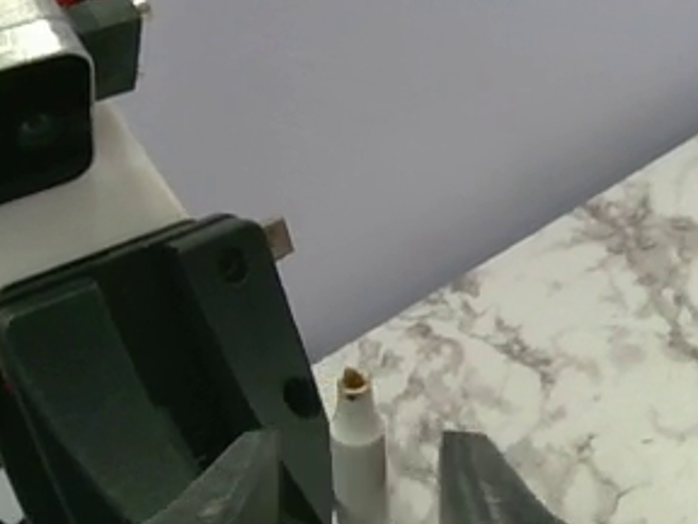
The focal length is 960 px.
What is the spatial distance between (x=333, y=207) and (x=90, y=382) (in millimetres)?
566

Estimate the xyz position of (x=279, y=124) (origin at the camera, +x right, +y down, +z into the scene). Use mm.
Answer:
(-50, -100, 720)

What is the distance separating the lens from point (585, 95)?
0.77m

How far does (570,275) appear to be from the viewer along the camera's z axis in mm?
694

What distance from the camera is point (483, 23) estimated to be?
72.9 centimetres

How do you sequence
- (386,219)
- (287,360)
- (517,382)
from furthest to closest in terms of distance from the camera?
(386,219)
(517,382)
(287,360)

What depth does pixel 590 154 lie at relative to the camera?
788mm

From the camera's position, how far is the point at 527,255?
74.5cm

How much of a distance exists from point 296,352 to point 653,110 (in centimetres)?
65.2

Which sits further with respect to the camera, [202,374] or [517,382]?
[517,382]

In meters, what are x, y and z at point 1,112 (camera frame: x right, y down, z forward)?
(-0.067, -0.028, 0.190)

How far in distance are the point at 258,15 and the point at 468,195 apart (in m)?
0.22

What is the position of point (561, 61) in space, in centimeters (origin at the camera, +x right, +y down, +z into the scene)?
(16.7, -15.7, 75.5)

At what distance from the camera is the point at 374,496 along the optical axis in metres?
0.14

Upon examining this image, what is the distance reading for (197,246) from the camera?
20.7 centimetres

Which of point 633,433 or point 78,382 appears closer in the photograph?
point 78,382

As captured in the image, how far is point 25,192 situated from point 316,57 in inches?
20.34

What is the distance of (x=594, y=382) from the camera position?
1.910 feet

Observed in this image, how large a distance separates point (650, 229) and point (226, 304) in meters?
0.55

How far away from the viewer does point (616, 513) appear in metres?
0.49

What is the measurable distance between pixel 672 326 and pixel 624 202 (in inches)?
6.93

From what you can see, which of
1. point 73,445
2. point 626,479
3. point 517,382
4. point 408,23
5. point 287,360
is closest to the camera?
point 73,445

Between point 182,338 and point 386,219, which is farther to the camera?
point 386,219
